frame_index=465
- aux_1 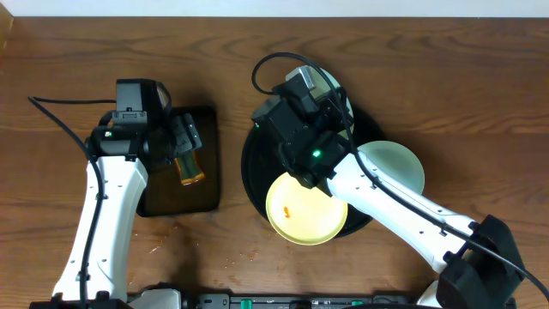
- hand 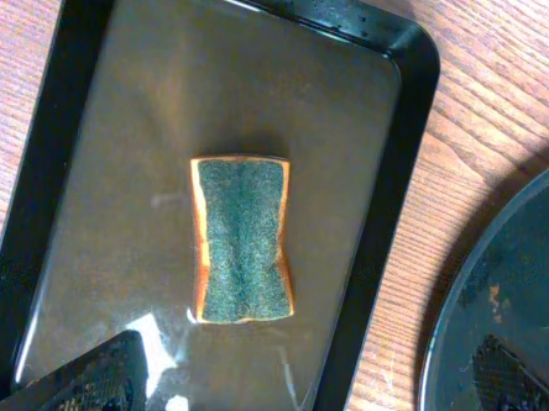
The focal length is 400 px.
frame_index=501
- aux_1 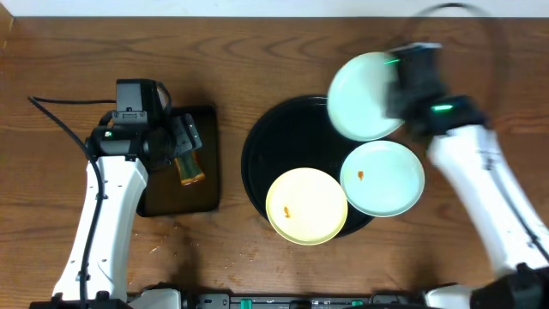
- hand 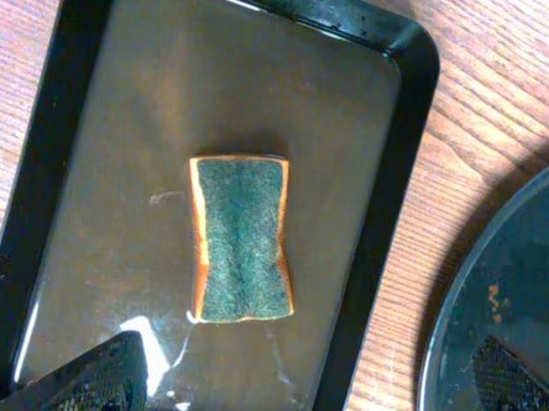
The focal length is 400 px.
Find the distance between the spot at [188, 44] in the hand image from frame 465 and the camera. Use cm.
About 23.5 cm.
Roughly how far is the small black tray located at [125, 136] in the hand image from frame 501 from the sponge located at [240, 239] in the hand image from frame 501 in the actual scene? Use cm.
About 8.7 cm.
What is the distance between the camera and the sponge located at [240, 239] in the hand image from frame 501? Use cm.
About 22.5 cm.
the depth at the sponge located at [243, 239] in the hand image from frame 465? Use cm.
About 22.6 cm.
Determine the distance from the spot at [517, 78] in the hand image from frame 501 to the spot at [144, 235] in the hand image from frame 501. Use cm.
About 26.3 cm.
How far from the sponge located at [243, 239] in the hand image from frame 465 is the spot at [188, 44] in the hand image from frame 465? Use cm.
About 11.6 cm.
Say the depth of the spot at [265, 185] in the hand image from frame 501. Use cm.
About 22.7 cm.
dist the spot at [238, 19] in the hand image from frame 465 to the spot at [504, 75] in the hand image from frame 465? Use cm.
About 18.0 cm.
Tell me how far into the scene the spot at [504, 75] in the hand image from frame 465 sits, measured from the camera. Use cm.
About 25.9 cm.
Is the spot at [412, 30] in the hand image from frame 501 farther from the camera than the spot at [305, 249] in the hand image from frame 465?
No.
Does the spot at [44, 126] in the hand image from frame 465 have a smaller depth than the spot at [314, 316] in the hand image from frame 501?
Yes.
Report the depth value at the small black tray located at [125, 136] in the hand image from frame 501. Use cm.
About 23.4 cm.
